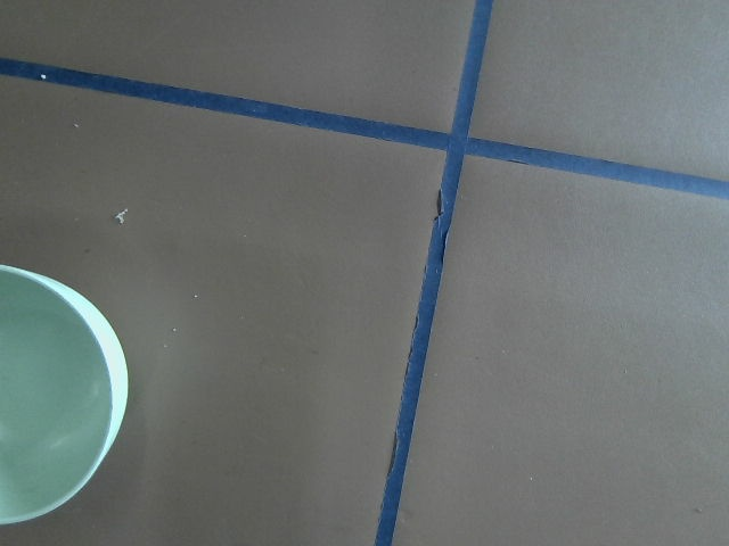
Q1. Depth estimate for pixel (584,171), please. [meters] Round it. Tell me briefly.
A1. It's 0.31 m away.

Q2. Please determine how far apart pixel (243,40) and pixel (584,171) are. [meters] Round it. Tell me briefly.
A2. About 0.21 m.

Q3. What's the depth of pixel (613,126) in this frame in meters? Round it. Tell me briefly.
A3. 0.31 m.

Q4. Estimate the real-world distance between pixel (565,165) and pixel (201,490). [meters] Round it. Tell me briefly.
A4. About 0.29 m apart.

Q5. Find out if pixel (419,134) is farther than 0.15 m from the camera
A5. Yes.

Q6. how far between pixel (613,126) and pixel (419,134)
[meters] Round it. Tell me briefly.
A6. My estimate is 0.11 m.

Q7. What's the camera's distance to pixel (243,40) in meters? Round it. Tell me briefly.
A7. Roughly 0.31 m from the viewpoint.

